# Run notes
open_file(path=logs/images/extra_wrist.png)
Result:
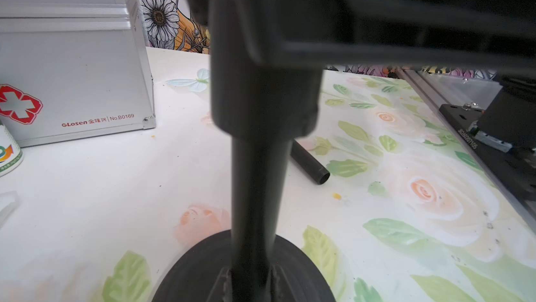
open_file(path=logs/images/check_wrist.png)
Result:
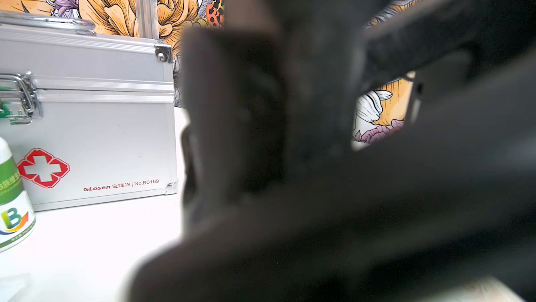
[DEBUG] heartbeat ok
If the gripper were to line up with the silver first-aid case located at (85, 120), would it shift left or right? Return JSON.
{"answer": "left"}
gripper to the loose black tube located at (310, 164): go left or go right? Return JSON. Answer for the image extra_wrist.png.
{"answer": "right"}
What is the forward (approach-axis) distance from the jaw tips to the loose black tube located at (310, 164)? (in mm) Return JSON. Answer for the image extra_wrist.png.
{"answer_mm": 141}
